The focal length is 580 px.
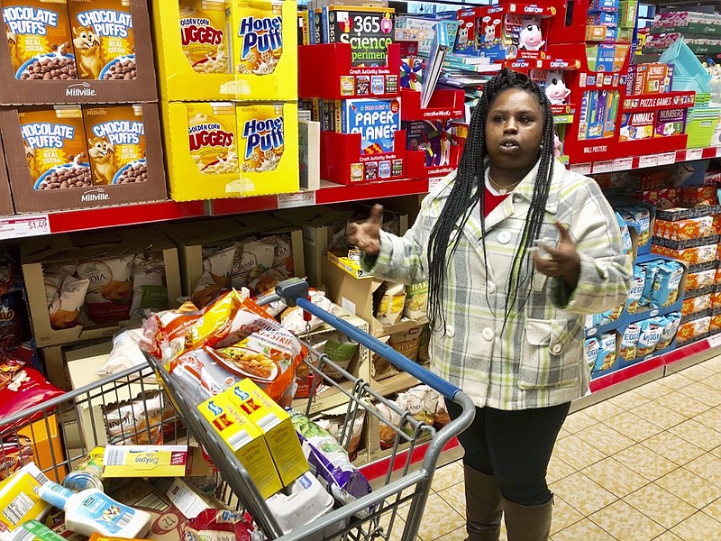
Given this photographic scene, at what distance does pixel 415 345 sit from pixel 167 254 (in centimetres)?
109

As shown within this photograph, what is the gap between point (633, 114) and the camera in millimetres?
2785

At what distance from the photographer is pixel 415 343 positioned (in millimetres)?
2498

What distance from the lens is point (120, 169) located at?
1565 millimetres

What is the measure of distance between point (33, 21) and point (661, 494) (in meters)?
2.73

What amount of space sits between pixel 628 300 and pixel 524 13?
165 centimetres

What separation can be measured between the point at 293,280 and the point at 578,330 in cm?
75

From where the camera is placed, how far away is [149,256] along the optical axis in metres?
2.05

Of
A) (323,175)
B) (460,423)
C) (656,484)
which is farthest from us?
(656,484)

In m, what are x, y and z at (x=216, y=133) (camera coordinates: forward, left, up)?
(1.61, 0.40, 0.38)

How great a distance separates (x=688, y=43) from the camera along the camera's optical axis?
11.4ft

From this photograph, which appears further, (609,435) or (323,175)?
(609,435)

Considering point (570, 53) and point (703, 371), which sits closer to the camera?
point (570, 53)

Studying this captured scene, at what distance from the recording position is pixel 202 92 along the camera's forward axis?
61.6 inches

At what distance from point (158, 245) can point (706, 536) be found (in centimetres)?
229

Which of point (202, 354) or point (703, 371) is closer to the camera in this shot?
point (202, 354)

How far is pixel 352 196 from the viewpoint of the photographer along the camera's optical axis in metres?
2.01

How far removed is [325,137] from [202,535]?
1372 millimetres

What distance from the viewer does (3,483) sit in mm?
1112

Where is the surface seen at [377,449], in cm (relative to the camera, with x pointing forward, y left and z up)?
(240, -7, -73)

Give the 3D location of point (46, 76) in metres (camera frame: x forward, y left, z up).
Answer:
(1.40, 0.75, 0.47)

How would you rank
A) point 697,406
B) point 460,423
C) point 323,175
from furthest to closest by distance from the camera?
point 697,406
point 323,175
point 460,423

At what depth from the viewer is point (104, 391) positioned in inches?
51.6
